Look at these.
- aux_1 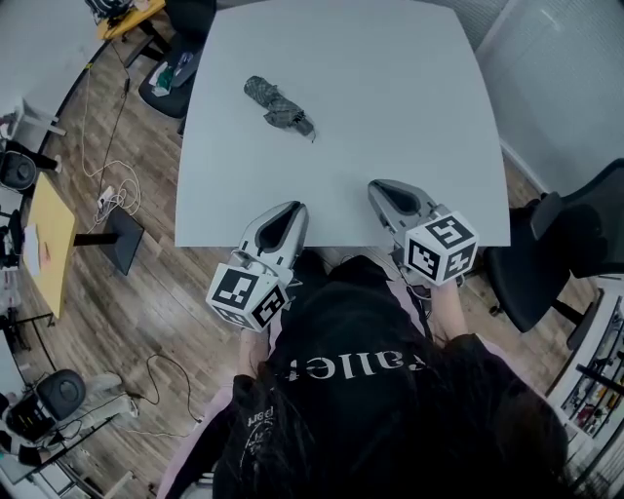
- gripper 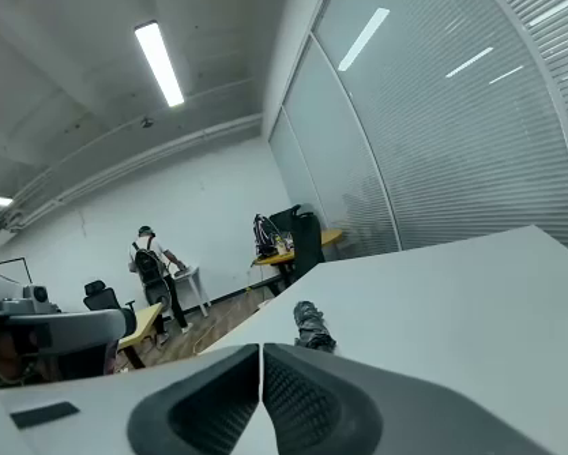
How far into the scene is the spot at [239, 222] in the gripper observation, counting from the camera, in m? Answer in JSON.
{"result_m": 3.41}

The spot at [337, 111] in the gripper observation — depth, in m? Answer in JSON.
{"result_m": 1.50}

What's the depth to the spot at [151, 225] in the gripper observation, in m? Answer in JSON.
{"result_m": 3.09}

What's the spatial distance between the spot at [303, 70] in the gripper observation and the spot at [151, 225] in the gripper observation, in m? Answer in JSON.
{"result_m": 3.15}

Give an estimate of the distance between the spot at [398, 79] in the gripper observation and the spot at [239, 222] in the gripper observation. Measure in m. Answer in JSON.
{"result_m": 2.94}

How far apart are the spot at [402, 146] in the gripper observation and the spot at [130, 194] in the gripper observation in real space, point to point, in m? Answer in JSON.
{"result_m": 3.88}

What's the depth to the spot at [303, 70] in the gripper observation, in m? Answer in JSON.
{"result_m": 1.66}

